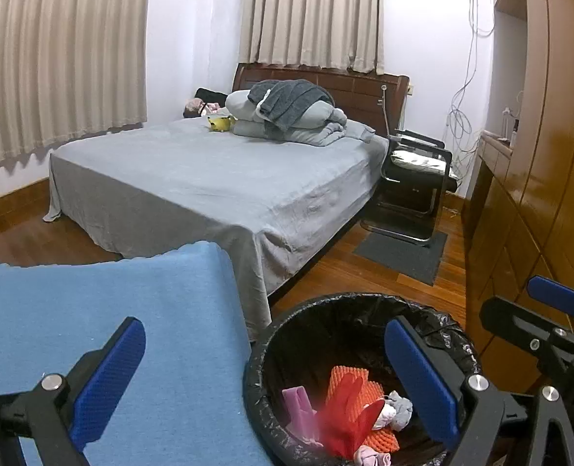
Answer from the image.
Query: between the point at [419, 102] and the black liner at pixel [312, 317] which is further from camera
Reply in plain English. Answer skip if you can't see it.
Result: Seen from the camera, of the point at [419, 102] and the black liner at pixel [312, 317] the further one is the point at [419, 102].
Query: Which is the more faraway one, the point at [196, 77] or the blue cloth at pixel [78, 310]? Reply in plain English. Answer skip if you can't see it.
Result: As for the point at [196, 77] and the blue cloth at pixel [78, 310], the farther away is the point at [196, 77].
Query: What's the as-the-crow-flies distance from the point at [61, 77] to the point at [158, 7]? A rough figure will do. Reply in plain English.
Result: Measured in 3D, the distance from the point at [61, 77] to the point at [158, 7] is 1.3 meters.
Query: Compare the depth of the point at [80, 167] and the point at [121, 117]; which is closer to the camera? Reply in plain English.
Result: Between the point at [80, 167] and the point at [121, 117], the lens is nearest to the point at [80, 167].
